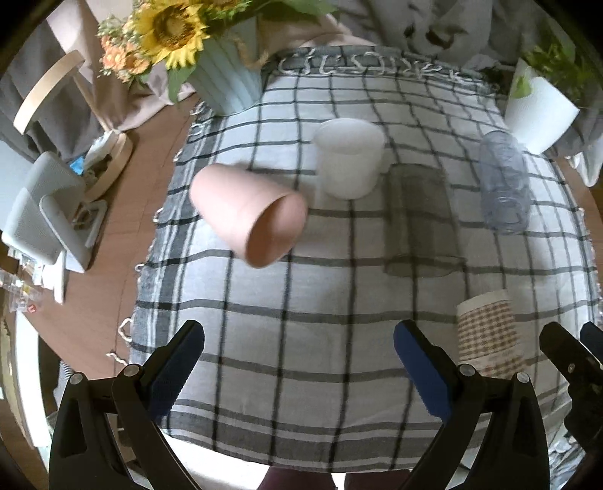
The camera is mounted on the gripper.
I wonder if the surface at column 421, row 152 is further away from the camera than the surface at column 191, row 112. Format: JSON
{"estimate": false}
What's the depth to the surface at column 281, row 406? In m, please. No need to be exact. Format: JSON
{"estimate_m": 0.18}
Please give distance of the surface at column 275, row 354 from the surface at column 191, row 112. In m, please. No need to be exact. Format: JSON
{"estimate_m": 0.46}
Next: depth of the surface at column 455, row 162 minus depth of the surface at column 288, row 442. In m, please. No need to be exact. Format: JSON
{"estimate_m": 0.07}
